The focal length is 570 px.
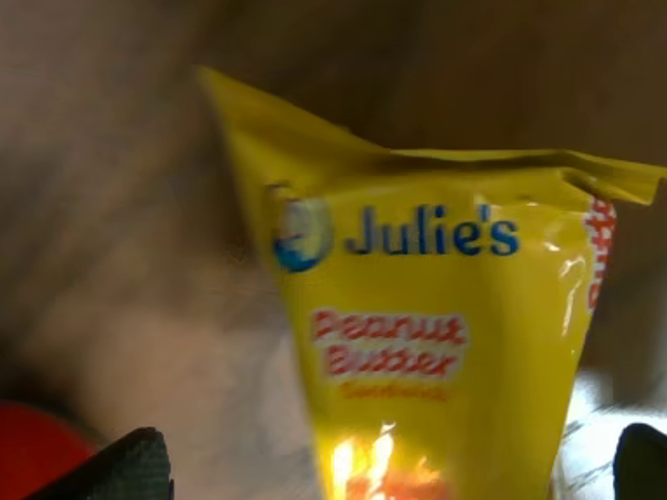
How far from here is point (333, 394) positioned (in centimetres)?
9.0

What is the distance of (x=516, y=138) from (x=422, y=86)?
0.018m

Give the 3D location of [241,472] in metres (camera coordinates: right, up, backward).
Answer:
(-0.021, -0.052, -0.132)

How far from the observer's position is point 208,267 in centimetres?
11.8

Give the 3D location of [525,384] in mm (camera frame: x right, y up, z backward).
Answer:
(29, -20, -83)

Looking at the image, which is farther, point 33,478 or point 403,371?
point 33,478

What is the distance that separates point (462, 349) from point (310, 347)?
0.023m

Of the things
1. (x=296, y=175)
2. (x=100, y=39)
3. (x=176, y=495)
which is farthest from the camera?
(x=176, y=495)

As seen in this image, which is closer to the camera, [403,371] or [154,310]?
[403,371]

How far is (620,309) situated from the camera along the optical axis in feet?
0.311

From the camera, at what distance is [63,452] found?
13.4 cm

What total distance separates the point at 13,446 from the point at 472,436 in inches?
4.04

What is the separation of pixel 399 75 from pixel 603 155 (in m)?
0.036

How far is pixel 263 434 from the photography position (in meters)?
0.127

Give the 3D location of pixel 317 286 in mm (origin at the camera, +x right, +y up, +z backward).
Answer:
(-2, -5, -84)

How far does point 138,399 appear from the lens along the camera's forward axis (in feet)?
0.442

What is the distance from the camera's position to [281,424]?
0.408ft

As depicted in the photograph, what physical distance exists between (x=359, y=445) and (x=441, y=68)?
0.209ft

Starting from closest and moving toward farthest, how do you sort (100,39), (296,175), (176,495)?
(296,175) → (100,39) → (176,495)

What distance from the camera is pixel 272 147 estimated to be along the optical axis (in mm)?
86

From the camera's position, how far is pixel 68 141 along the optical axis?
0.120 meters
